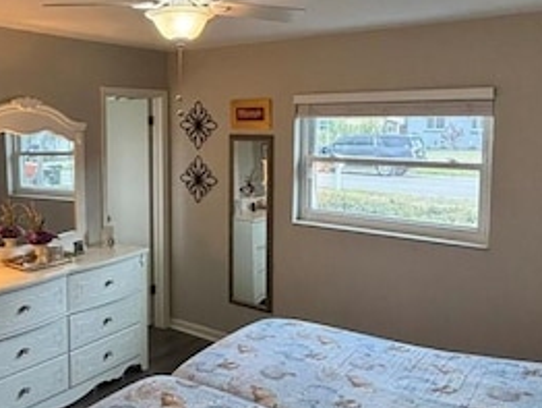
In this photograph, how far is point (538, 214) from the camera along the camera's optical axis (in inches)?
122

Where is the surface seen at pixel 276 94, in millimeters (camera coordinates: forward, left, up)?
(3829, -19, 799)

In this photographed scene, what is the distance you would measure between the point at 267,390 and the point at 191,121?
2.51 metres

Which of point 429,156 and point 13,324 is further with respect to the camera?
point 429,156

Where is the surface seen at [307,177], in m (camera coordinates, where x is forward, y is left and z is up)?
(3.90, -0.24, 0.21)

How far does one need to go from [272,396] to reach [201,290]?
2.28 metres

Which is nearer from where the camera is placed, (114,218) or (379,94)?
(379,94)

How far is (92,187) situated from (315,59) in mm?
1835

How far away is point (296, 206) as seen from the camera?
3.92m

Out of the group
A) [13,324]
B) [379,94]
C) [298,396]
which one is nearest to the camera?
[298,396]

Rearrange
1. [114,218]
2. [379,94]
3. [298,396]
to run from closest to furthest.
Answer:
[298,396], [379,94], [114,218]

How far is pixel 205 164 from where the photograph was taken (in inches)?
167

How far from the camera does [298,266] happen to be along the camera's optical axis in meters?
3.95

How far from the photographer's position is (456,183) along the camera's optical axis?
340 cm

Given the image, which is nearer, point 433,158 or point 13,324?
point 13,324

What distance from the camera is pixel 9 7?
102 inches

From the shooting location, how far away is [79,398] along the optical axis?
3.42 meters

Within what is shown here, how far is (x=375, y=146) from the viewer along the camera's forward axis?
365cm

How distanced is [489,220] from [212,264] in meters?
2.09

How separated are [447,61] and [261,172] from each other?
152 cm

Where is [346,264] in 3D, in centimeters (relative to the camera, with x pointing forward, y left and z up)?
(374, -48, -38)

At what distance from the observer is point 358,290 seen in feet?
12.2

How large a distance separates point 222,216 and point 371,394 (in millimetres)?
2204
